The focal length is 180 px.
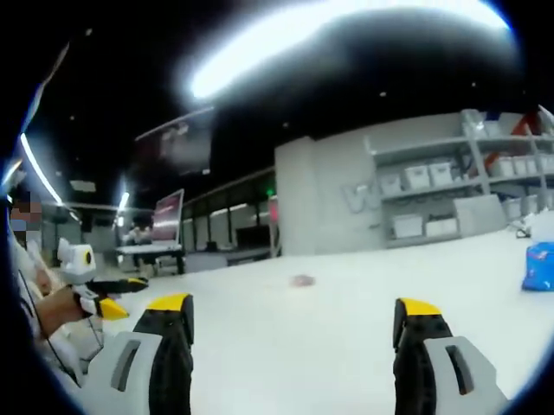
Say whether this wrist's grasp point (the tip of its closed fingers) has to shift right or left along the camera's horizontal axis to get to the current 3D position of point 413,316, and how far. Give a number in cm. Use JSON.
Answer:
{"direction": "right", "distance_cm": 5.1}

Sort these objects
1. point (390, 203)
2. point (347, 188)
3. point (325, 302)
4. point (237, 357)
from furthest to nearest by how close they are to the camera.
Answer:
1. point (347, 188)
2. point (390, 203)
3. point (325, 302)
4. point (237, 357)

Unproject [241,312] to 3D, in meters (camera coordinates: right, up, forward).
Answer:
(-0.095, -0.195, 0.321)

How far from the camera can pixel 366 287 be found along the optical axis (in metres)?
0.401

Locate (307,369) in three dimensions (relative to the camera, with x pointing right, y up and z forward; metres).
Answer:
(0.020, -0.164, 0.142)

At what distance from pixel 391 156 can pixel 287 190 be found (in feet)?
5.769

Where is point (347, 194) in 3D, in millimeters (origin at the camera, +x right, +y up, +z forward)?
(949, 330, 2867)

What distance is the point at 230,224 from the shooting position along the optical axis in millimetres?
4176

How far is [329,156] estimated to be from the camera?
306.2 cm

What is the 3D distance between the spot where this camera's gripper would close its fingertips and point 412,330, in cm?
8.4

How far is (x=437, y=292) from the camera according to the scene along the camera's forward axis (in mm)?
248

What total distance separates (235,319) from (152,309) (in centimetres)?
25.7

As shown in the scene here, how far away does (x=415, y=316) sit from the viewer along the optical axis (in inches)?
2.62

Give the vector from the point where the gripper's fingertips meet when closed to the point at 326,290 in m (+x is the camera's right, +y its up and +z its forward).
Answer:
(0.085, -0.137, 0.309)

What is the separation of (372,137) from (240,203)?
3.086 metres

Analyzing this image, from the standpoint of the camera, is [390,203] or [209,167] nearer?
[209,167]

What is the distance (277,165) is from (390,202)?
6.723 ft

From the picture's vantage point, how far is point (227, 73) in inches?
55.91

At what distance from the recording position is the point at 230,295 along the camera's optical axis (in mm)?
439

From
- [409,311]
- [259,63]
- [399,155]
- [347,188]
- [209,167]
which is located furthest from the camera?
[347,188]

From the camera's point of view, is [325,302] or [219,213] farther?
[219,213]

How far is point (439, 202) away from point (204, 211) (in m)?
5.236

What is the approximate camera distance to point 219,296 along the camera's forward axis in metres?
0.425

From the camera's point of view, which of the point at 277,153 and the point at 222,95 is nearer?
the point at 222,95

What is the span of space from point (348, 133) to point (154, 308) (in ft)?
11.212

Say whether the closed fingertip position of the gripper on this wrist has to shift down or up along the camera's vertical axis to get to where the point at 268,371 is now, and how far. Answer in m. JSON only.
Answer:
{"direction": "down", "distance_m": 0.112}

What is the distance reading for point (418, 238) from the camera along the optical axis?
1817 millimetres
